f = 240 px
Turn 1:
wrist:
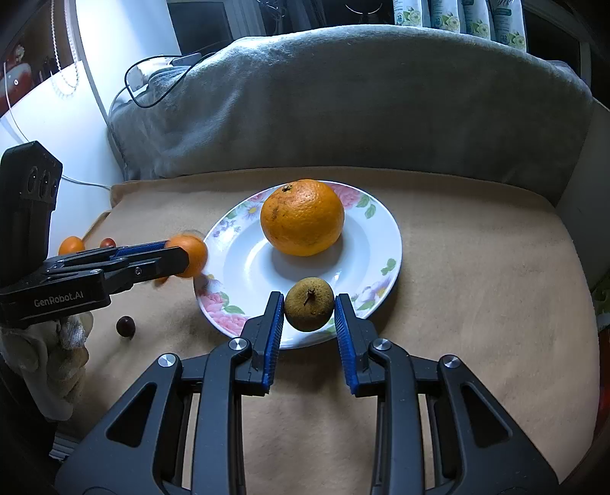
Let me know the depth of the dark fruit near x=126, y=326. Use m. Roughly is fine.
0.18 meters.
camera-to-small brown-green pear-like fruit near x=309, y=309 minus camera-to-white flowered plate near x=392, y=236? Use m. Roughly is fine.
-0.07 meters.
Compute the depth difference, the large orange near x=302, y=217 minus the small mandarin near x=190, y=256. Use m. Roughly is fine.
0.02 meters.
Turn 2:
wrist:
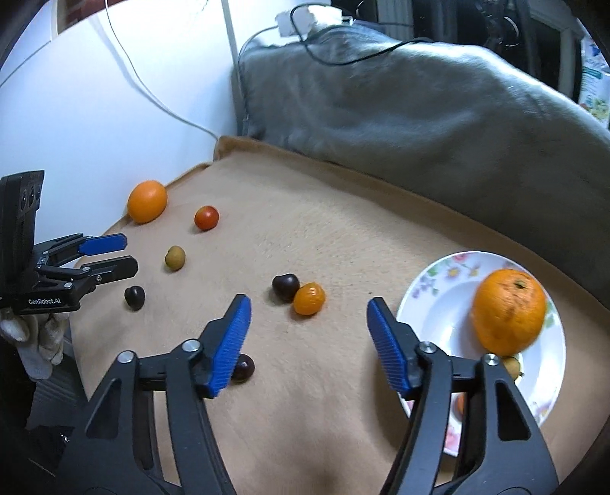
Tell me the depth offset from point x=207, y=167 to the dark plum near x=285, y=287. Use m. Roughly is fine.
-0.21 meters.
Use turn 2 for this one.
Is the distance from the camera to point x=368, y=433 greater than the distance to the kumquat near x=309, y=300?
No.
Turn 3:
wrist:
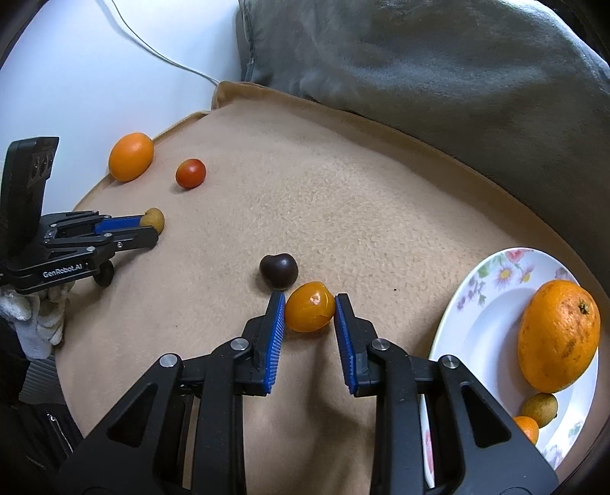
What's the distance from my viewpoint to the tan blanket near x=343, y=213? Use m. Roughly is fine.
0.18 meters.
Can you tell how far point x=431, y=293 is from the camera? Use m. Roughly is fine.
0.14 meters.
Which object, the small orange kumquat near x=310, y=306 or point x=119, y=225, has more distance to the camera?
Point x=119, y=225.
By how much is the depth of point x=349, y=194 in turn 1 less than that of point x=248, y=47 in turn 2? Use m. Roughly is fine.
0.09 meters.
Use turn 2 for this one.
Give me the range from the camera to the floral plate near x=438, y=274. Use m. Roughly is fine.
0.18 meters.
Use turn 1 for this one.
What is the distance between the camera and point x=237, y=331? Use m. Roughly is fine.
0.15 meters.
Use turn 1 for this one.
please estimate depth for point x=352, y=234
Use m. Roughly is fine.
0.21 meters.
